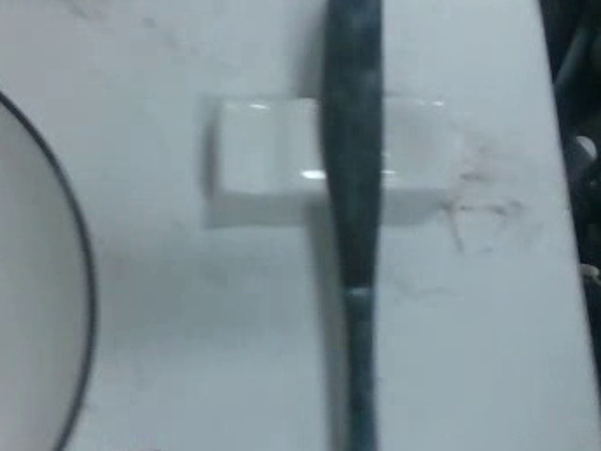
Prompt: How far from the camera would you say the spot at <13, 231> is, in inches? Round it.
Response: Roughly 12 inches.

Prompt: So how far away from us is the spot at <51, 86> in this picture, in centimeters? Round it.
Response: Roughly 33 centimeters.

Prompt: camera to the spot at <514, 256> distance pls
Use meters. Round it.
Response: Roughly 0.34 meters.

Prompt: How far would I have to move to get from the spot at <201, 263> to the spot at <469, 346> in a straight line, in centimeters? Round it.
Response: Roughly 9 centimeters.

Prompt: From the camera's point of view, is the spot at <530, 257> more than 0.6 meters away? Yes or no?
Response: No.

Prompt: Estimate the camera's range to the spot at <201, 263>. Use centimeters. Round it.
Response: Roughly 32 centimeters.

